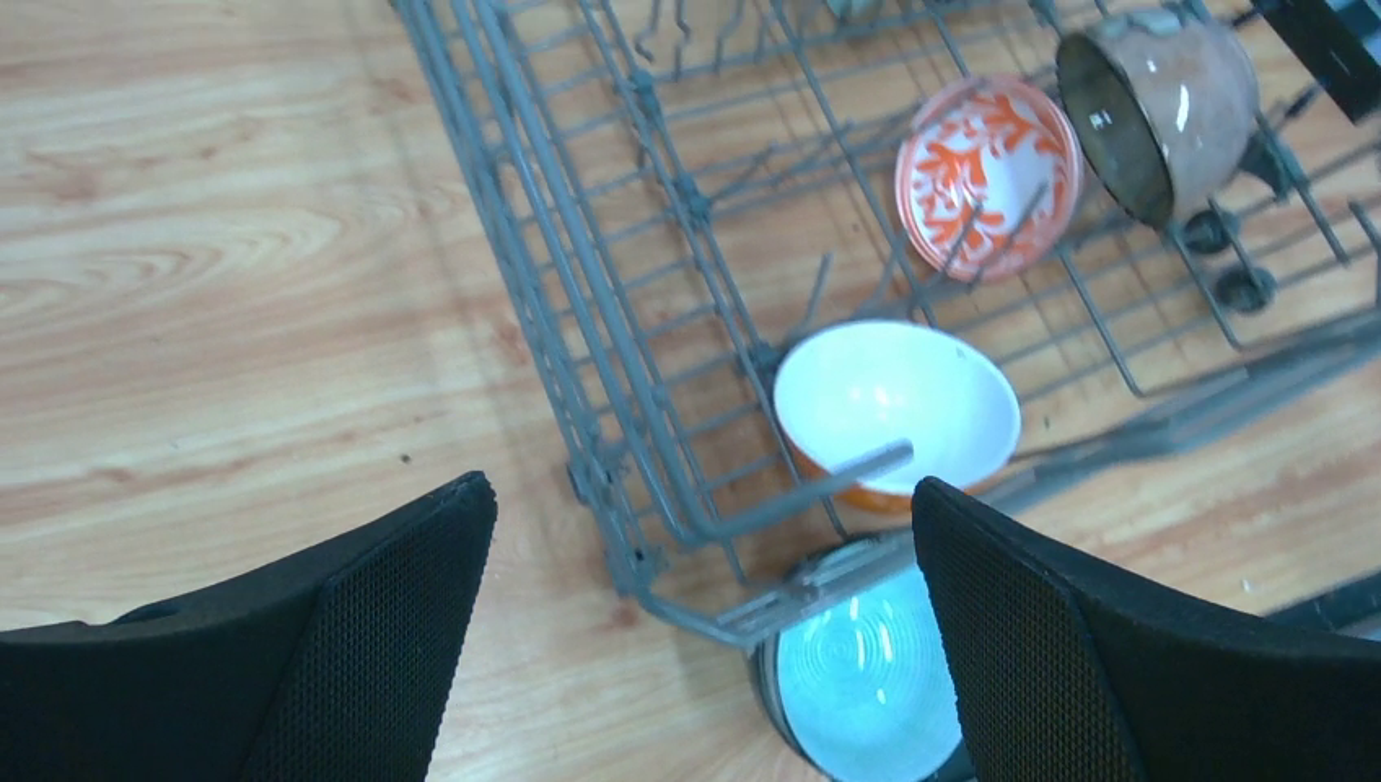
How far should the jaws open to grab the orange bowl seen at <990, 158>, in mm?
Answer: 106 mm
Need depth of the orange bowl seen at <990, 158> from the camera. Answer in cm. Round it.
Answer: 42 cm
